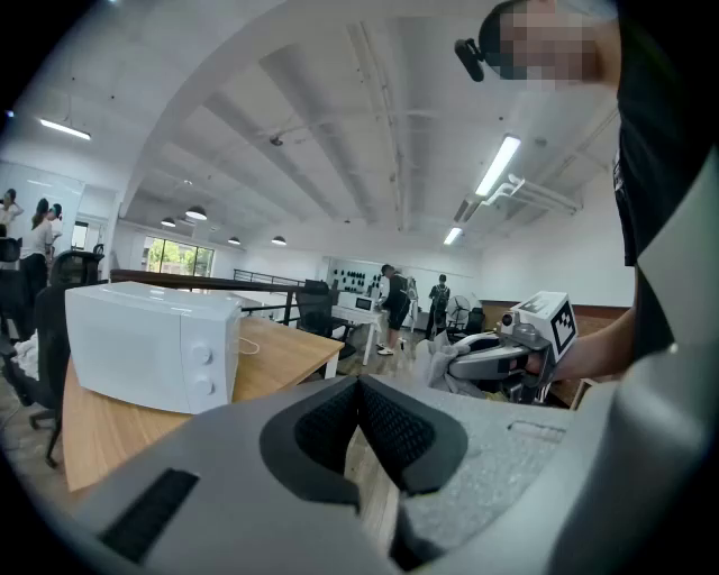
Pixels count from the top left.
Input: Tell me how far into the scene the spot at pixel <287, 189> sits, measured from the camera.
Output: 4.19 m.
Input: Tell me how far into the scene the spot at pixel <322, 178> sits, measured from the camera.
Output: 3.77 m.
Input: Tell me how far into the scene the spot at pixel <237, 186> sits, measured from the camera.
Output: 3.75 m.
Input: Tell me how far into the scene the spot at pixel <233, 288> sits, measured from the camera.
Output: 1.14 m.
Input: Tell me how far into the scene the spot at pixel <373, 148> sits, measured from the camera.
Output: 2.57 m.
Input: Tell me how far into the scene the spot at pixel <438, 206> sits, measured from the camera.
Output: 3.79 m.
